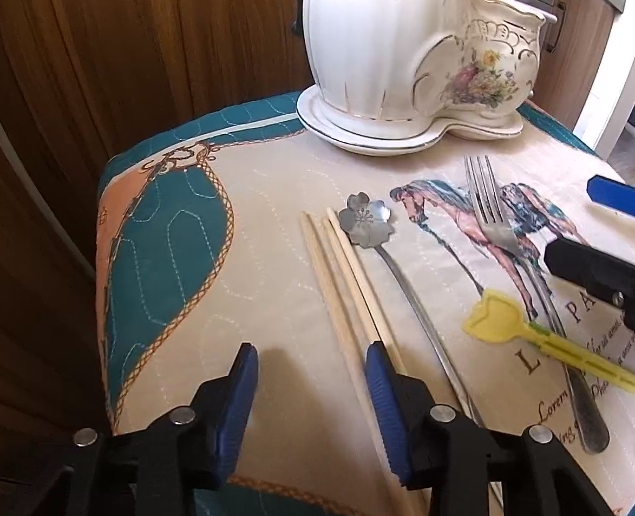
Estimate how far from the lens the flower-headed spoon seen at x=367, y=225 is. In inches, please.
6.6 in

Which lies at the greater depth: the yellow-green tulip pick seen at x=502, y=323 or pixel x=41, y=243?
pixel x=41, y=243

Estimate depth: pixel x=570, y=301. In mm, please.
144 mm

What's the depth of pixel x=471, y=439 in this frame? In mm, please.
64 mm

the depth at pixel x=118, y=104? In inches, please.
13.8 in

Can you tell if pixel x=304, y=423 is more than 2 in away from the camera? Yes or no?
yes

